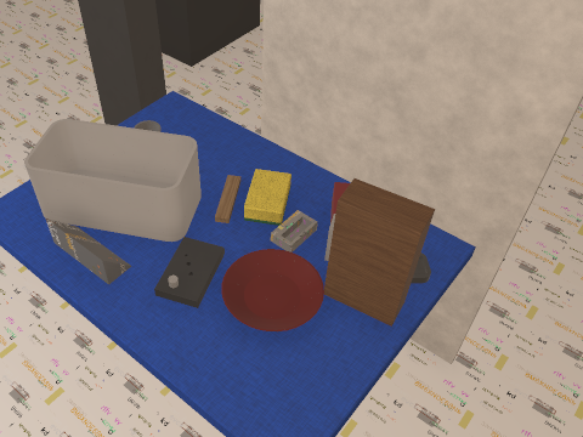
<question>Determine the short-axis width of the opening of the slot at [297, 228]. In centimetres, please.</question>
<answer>2.2</answer>
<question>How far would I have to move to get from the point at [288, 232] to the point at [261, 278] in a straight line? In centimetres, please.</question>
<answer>10.5</answer>
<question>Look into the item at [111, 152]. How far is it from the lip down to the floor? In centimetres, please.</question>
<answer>11.5</answer>
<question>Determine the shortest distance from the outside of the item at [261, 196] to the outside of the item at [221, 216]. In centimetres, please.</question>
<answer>2.4</answer>
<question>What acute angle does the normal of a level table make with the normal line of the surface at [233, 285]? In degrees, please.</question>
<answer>32</answer>
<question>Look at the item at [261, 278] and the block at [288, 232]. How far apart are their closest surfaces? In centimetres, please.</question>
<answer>1.6</answer>
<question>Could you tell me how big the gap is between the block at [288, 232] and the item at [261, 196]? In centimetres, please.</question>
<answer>0.8</answer>
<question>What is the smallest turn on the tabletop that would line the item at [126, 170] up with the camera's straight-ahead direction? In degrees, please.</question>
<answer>83</answer>
